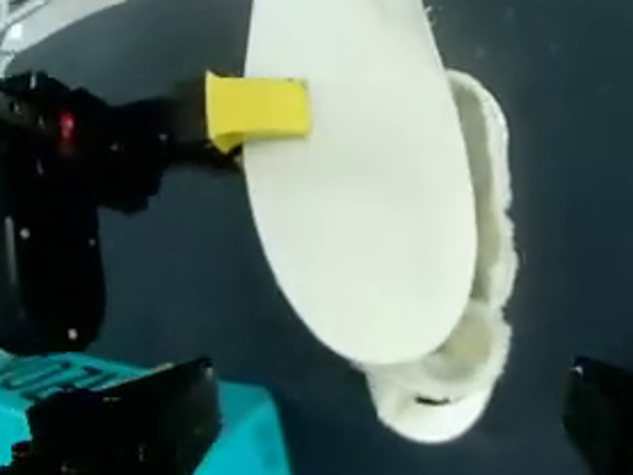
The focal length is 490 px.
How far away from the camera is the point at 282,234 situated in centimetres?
17.8

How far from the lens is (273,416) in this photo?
0.418 meters

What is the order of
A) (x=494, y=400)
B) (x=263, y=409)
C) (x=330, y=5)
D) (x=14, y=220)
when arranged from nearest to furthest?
(x=14, y=220)
(x=330, y=5)
(x=494, y=400)
(x=263, y=409)

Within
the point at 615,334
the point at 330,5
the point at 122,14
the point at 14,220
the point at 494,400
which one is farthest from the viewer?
the point at 122,14

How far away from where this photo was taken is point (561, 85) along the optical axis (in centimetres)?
29.8

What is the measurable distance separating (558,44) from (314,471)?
42.2 cm

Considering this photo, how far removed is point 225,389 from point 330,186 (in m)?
0.315

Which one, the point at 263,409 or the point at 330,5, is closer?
the point at 330,5

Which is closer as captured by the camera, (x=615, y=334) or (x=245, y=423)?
(x=615, y=334)

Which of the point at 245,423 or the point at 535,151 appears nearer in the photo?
the point at 535,151

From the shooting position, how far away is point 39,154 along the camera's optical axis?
0.161 m

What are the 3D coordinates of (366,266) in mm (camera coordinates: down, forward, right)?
(10, 173, 18)

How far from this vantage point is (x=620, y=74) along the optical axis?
0.278 meters

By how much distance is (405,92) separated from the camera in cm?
17.4

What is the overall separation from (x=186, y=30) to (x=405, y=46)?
31.6 centimetres

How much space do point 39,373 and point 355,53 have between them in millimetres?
489

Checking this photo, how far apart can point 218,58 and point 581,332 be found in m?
0.378

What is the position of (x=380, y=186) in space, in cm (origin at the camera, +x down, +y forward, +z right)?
(-1.9, 17.4, 2.3)

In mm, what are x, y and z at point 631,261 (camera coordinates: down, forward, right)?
(21, 293, 223)

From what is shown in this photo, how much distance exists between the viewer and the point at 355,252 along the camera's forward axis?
0.174 metres

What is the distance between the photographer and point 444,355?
0.790 ft

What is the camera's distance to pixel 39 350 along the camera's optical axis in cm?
17.1

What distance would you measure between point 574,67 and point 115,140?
297 millimetres
